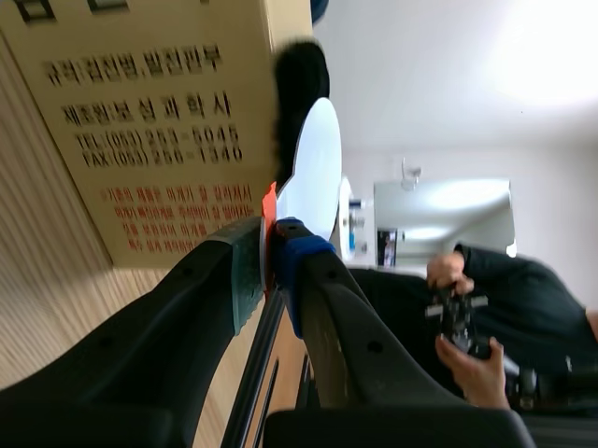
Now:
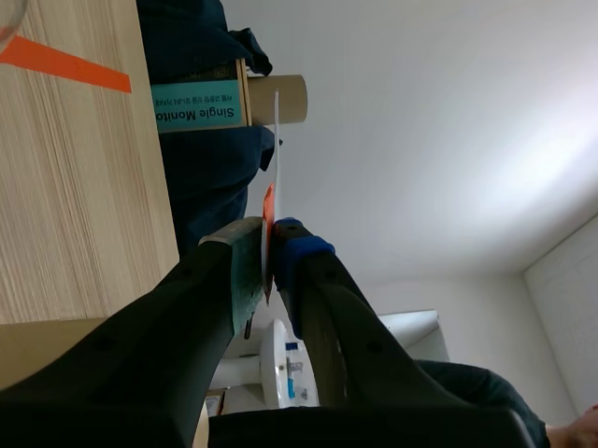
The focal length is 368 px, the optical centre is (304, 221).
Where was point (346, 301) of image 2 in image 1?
on the gripper
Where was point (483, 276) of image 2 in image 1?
[573, 152]
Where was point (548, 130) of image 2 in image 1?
out of view
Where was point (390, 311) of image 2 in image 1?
[459, 180]
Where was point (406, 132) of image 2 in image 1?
out of view
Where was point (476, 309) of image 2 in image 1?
[556, 186]
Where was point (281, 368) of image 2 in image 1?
[344, 223]
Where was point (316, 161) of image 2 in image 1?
out of view
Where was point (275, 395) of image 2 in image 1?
[337, 244]
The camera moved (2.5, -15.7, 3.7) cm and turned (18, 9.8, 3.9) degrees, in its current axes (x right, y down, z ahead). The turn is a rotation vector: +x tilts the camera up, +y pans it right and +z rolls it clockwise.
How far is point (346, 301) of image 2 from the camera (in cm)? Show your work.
Same point in image 1: it moves with the camera, so can't triangulate
Depth ≈ 8.0 cm
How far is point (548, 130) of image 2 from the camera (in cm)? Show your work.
Same point in image 1: out of view, so can't triangulate
Depth ≈ 128.2 cm
